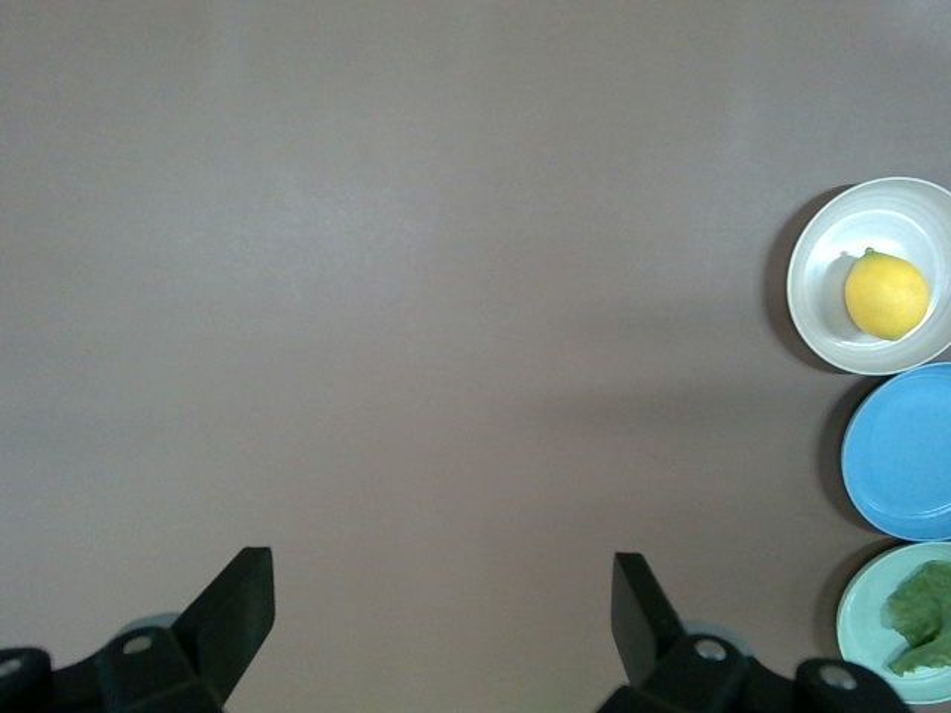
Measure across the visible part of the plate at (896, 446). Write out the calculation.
Actual size ≈ 17.2 cm
Edge pixels: (896, 376), (896, 535)
Size in the image = 535 - 376 = 159 px
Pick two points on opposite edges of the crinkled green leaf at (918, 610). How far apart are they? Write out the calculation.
Actual size ≈ 10.2 cm
Edge pixels: (918, 571), (918, 666)
Size in the image = 666 - 571 = 95 px
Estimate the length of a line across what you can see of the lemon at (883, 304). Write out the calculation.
Actual size ≈ 7.5 cm
Edge pixels: (873, 335), (898, 259)
Size in the image = √((898 - 873)² + (335 - 259)²) = 80 px
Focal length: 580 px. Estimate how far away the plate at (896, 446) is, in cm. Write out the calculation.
Distance = focal length · actual size / size in the image = 580 · 17.2 / 159 = 62.7 cm
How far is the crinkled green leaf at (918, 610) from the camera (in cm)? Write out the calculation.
Distance = focal length · actual size / size in the image = 580 · 10.2 / 95 = 62.3 cm
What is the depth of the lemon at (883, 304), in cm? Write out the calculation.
Distance = focal length · actual size / size in the image = 580 · 7.5 / 80 = 54.4 cm
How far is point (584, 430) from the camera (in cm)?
62.0
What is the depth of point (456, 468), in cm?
62.9
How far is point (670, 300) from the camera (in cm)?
60.0
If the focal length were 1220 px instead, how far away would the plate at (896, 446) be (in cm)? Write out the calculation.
Distance = focal length · actual size / size in the image = 1220 · 17.2 / 159 = 132.0 cm
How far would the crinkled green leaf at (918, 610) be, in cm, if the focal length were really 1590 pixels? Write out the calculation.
Distance = focal length · actual size / size in the image = 1590 · 10.2 / 95 = 170.7 cm
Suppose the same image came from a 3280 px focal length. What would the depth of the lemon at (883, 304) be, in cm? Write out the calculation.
Distance = focal length · actual size / size in the image = 3280 · 7.5 / 80 = 307.5 cm
